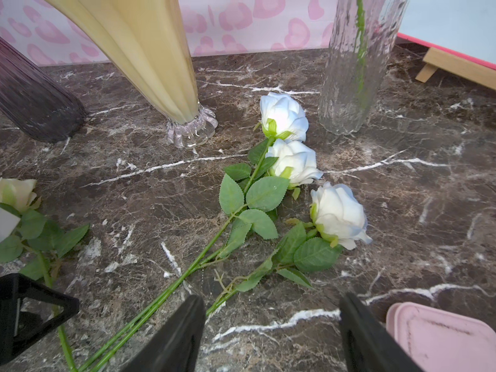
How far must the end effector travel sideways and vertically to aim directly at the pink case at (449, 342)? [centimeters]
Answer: Adjust 16.3 cm to the right and 11.4 cm down.
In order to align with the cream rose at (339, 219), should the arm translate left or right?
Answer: That's right.
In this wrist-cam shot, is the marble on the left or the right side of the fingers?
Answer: Should be right.
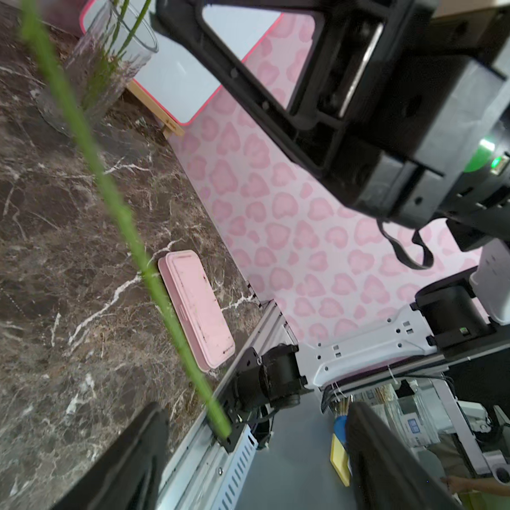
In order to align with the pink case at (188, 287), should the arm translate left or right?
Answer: That's left.
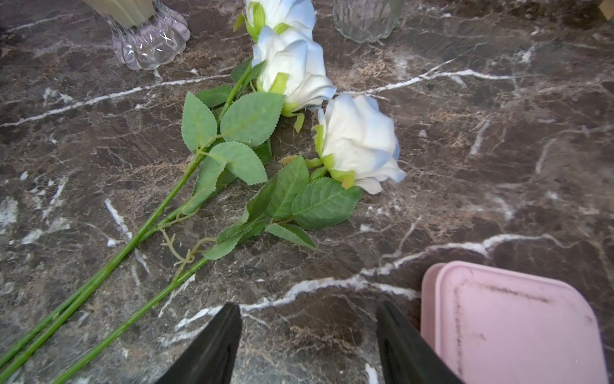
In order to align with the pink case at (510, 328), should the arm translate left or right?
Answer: That's right.
